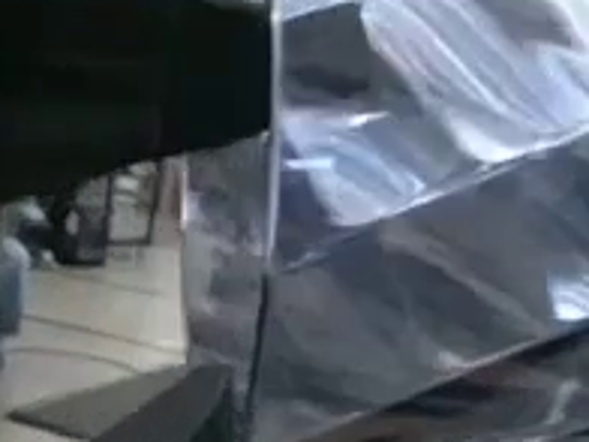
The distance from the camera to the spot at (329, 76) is 13.4 centimeters.
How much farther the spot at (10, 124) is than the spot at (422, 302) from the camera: 2.9 centimeters.
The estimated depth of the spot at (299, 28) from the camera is 13.5 centimeters.
